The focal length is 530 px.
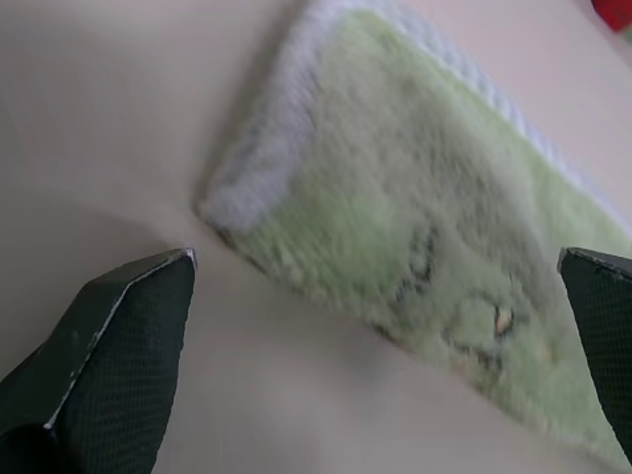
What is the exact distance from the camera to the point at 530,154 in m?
0.19

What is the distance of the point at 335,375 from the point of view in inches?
4.66

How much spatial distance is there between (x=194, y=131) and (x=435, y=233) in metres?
0.07

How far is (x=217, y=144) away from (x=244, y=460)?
0.217 ft

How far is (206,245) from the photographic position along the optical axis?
110 millimetres

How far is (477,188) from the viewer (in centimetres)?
15.2

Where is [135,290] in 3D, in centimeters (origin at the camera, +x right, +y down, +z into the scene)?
(-2.5, 0.8, 7.5)

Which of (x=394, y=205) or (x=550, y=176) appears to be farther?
(x=550, y=176)

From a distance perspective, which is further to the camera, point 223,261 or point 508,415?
point 508,415

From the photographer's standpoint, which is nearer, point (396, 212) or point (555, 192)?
point (396, 212)

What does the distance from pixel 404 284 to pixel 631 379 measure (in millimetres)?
60

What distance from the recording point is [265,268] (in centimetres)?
11.6

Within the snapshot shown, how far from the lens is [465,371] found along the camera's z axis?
0.474 feet

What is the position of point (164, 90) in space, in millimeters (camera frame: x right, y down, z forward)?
(-33, -33, 116)

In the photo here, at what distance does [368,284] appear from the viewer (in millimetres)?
126

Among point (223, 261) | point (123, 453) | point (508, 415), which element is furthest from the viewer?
point (508, 415)

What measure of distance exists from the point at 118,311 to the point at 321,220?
0.06m

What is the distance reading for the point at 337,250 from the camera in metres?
0.12

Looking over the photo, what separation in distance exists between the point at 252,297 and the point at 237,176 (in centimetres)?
2.6

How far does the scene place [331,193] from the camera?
0.404 ft

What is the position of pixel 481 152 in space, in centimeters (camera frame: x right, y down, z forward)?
(5.0, -2.5, 15.5)

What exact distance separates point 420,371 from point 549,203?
0.09 m

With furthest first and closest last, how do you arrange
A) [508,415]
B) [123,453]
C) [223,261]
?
[508,415] → [223,261] → [123,453]
